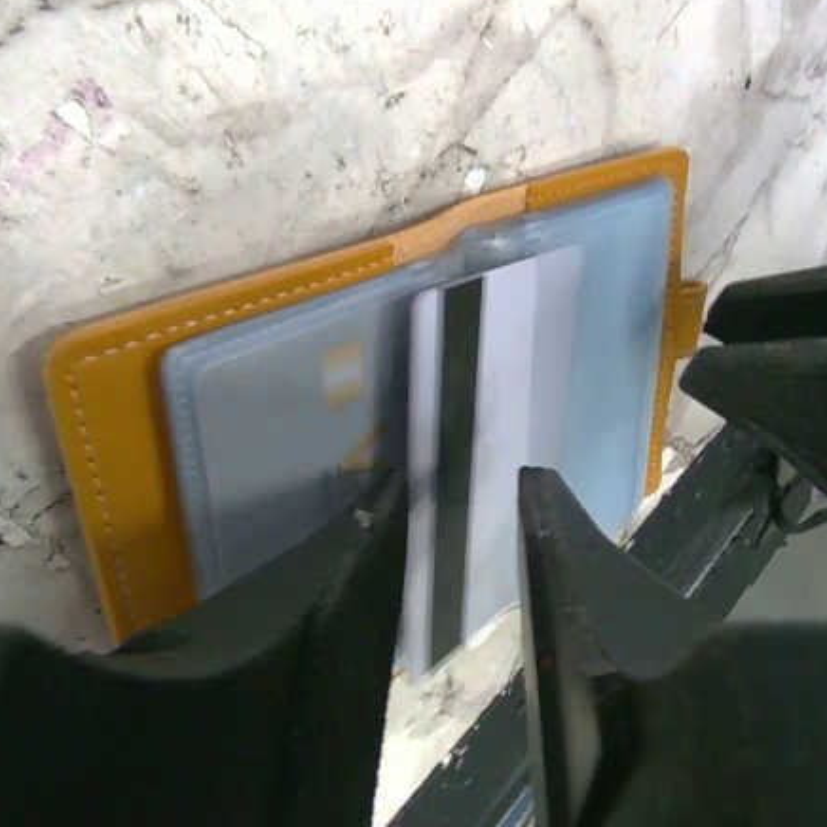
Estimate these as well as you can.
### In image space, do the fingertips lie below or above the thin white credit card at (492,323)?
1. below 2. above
1.

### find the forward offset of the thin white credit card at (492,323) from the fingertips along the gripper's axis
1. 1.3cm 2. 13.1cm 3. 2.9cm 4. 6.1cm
3.

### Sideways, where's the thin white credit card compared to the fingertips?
0.5cm right

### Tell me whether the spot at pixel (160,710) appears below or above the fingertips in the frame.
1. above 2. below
2.

